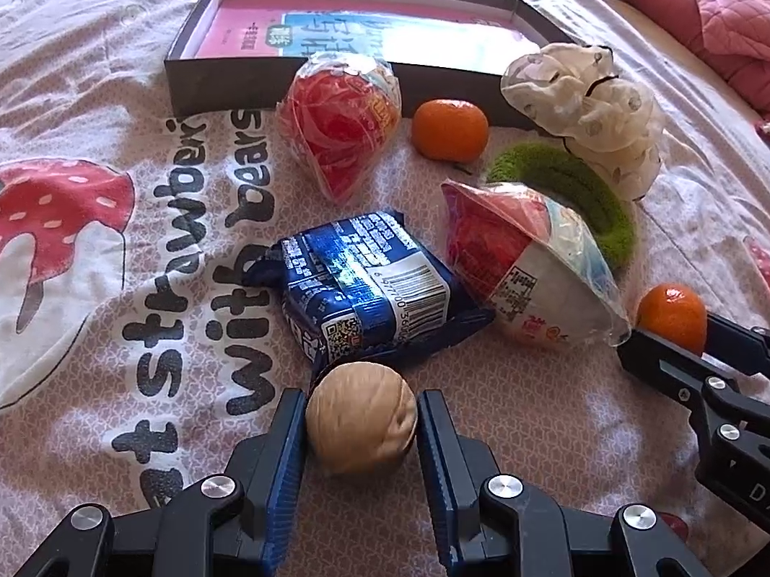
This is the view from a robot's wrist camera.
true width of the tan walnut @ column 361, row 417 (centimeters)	3
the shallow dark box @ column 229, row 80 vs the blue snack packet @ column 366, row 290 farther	shallow dark box
